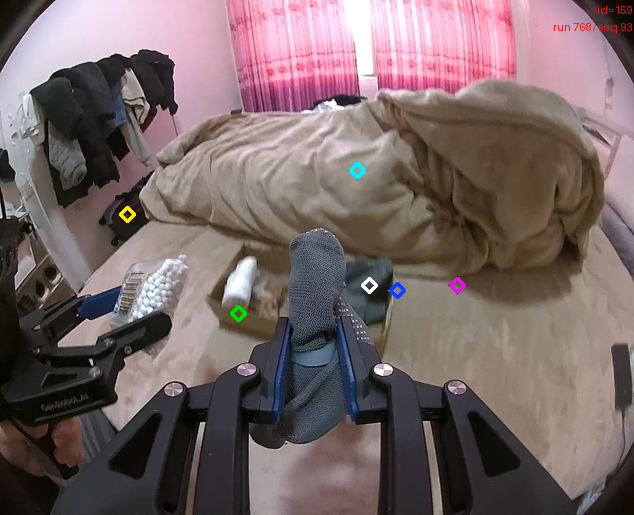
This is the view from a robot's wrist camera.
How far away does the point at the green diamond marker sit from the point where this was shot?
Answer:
31.7cm
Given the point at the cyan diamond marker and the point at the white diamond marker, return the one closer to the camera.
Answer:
the point at the white diamond marker
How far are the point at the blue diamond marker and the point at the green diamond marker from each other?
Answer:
26.0cm
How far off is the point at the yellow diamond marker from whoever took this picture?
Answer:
116.1cm
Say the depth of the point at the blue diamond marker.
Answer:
39.9cm
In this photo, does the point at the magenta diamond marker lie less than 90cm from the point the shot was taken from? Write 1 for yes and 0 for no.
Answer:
1
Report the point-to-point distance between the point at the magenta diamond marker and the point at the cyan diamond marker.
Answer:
27.2cm
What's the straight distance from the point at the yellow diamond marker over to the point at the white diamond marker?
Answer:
150.9cm
